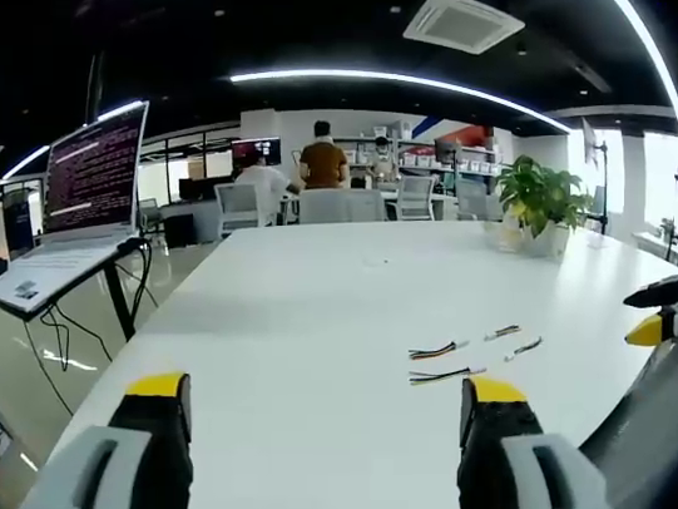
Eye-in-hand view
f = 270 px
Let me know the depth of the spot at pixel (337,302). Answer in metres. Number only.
0.473
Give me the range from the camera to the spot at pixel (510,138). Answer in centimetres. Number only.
530.3
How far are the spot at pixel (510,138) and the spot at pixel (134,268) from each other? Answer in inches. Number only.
328.5
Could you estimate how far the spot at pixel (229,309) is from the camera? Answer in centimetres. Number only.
44.3
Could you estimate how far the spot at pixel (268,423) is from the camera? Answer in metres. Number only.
0.214
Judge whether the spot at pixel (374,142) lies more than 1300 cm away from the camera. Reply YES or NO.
NO
